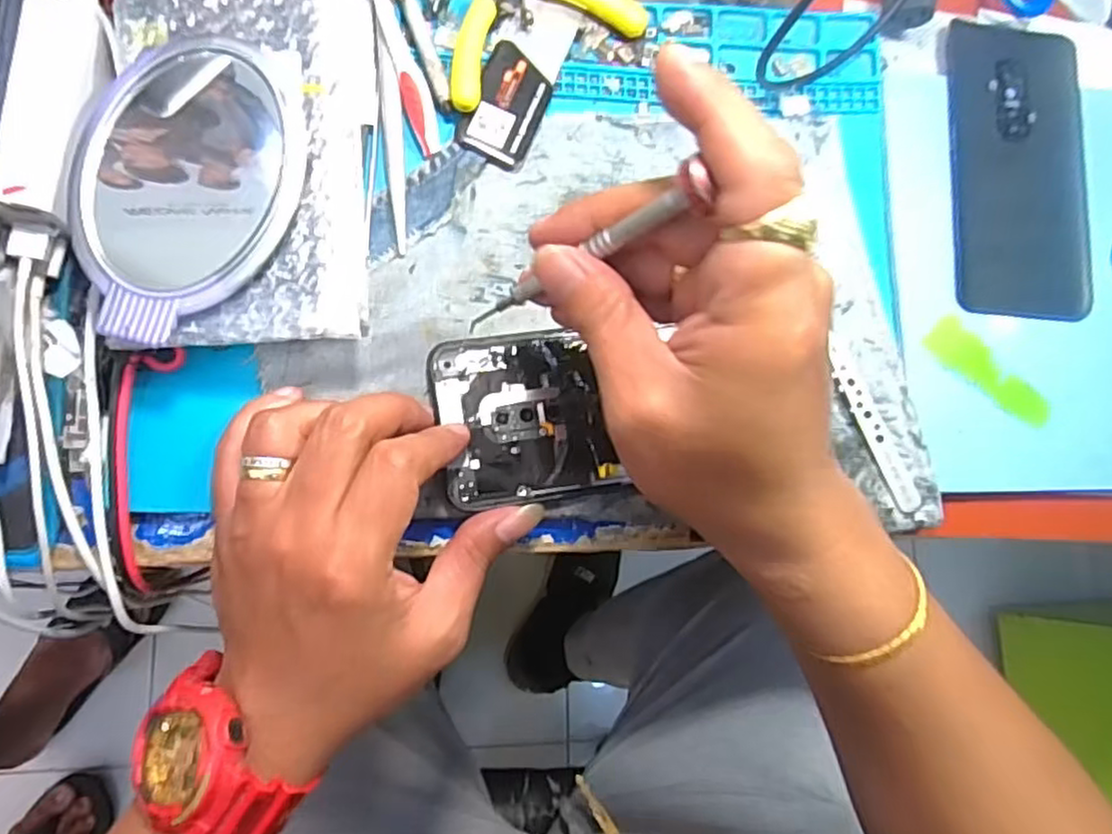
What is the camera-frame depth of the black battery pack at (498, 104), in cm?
31.9
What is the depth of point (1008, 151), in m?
0.34
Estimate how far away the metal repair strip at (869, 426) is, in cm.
31.2
